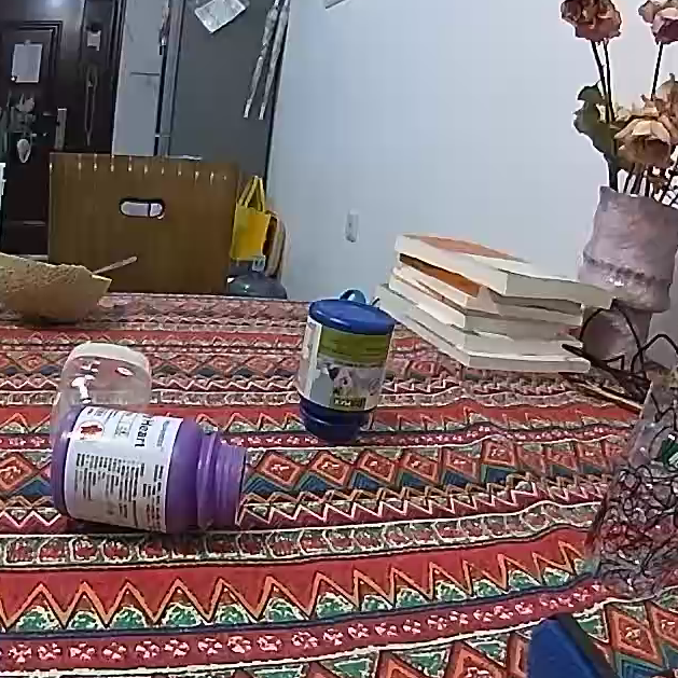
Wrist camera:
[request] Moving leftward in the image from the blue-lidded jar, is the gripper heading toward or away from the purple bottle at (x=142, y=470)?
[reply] Toward
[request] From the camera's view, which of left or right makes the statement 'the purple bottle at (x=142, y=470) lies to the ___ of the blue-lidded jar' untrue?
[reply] Right
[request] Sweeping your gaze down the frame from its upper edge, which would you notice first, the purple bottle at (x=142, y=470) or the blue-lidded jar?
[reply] The blue-lidded jar
